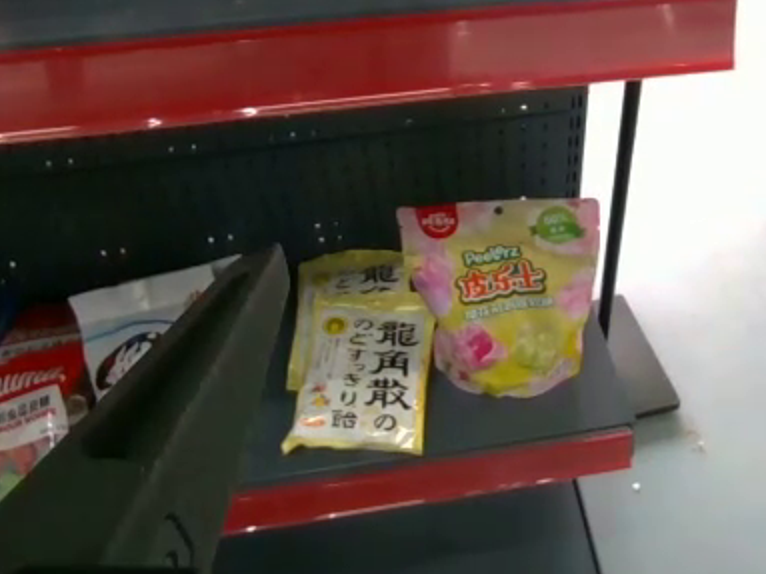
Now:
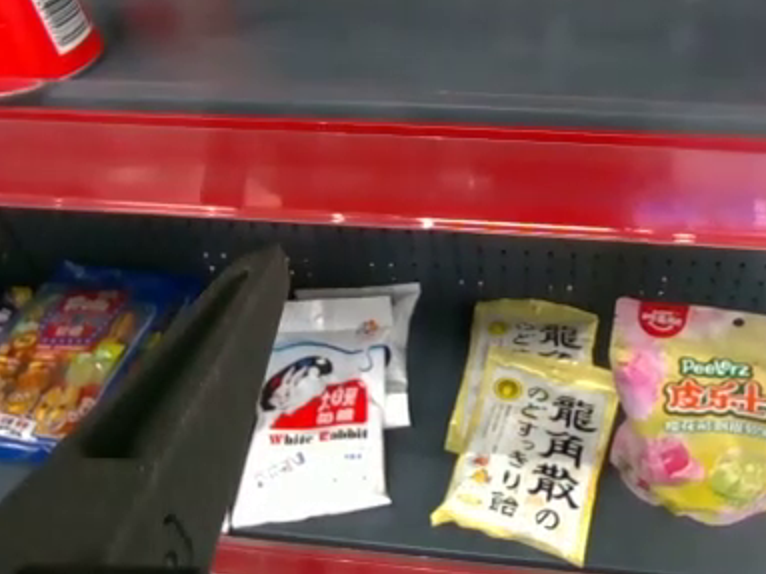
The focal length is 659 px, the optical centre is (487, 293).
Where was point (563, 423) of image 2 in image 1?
[389, 343]
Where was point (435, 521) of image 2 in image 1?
[285, 449]
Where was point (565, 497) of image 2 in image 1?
[398, 401]
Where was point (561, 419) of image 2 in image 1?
[386, 340]
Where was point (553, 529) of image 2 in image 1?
[391, 429]
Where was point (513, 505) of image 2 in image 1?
[352, 418]
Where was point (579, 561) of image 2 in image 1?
[418, 450]
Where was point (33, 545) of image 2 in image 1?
on the gripper
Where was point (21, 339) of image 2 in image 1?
out of view
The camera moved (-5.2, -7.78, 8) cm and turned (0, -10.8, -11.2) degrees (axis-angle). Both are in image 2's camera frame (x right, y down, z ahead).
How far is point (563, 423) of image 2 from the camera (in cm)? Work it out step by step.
Same point in image 1: (389, 343)
Lens distortion: small
Without the rotation = (389, 343) rotated by (0, 10.8, 11.2) degrees = (505, 335)
Parallax in y = 335 - 423 = -88 px
Pixels from centre = 335 - 293 = 42 px
Depth = (focal length × move down - pixels from centre × move ahead) / parallax = (659 × (-7.78) - 42 × 8) / (-88) = (-5127.02 - 336) / (-88) = -5463.02 / (-88) = 62.1 cm
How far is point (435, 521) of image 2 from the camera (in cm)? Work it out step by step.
Same point in image 1: (285, 449)
Lens distortion: small
Without the rotation = (285, 449) rotated by (0, 10.8, 11.2) degrees = (389, 414)
Parallax in y = 414 - 521 = -107 px
Pixels from centre = 414 - 293 = 121 px
Depth = (focal length × move down - pixels from centre × move ahead) / parallax = (659 × (-7.78) - 121 × 8) / (-107) = (-5127.02 - 968) / (-107) = -6095.02 / (-107) = 57.0 cm
